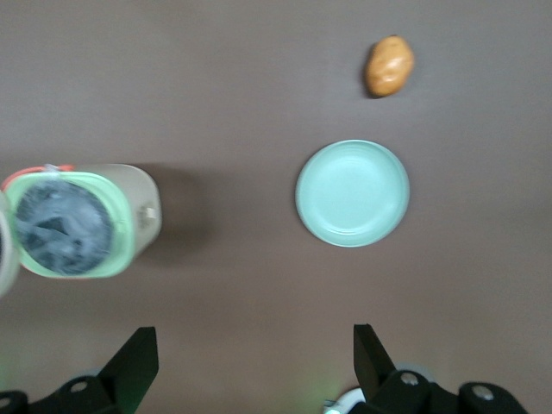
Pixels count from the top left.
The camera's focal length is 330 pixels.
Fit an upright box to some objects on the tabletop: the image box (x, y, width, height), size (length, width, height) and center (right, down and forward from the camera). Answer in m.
turquoise plate: [296, 140, 114, 108], [0.199, 0.193, 0.024], [0.139, -0.023, 0.613] m

